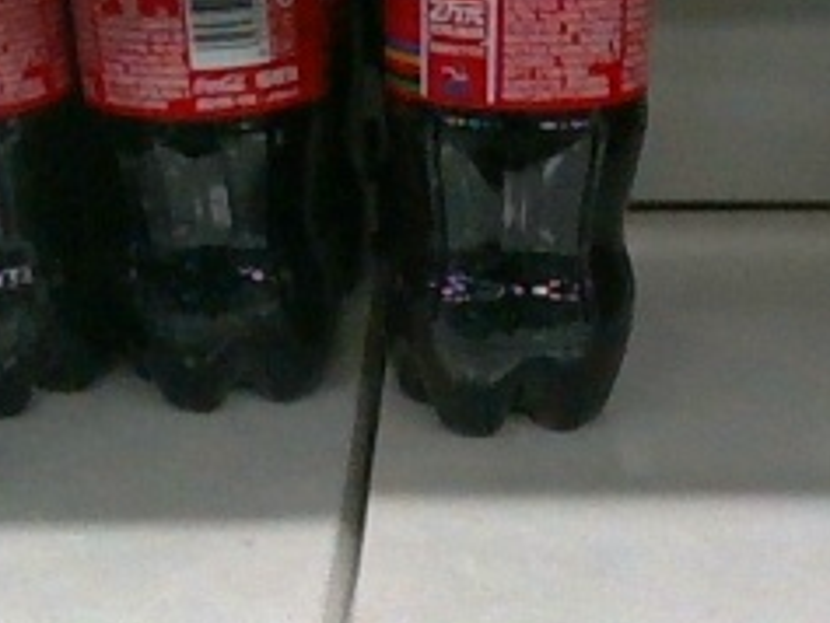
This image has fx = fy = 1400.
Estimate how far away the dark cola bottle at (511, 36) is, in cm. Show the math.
True size: about 7.4 cm
Endpoints: (386, 36), (649, 36)
Apparent size = 649 - 386 = 263 px
Distance from the camera = focal length * true size / apparent size = 1400 * 7.4 / 263 = 39.4 cm
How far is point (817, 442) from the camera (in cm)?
43.8
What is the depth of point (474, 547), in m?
0.382
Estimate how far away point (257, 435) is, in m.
0.458
